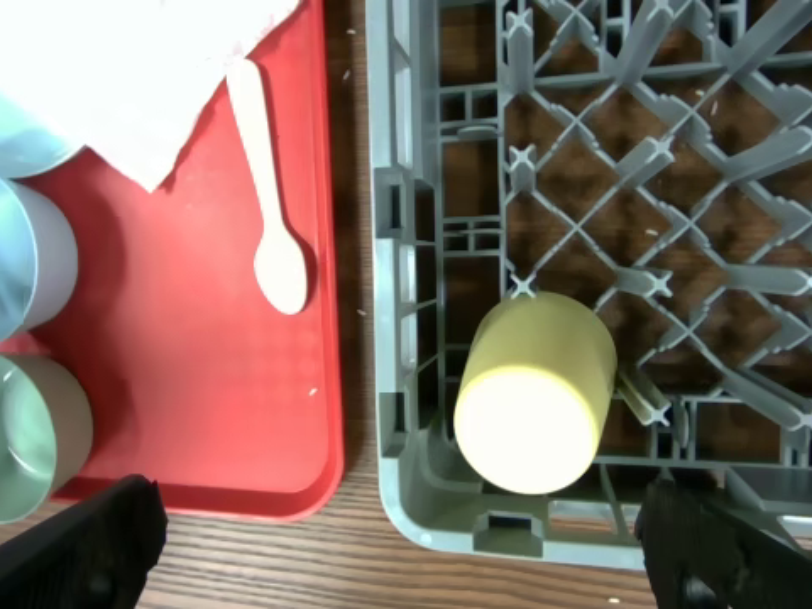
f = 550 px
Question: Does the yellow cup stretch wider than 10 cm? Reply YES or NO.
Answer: NO

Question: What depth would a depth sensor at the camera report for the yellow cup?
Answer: 21.2 cm

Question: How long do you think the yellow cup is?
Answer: 8.8 cm

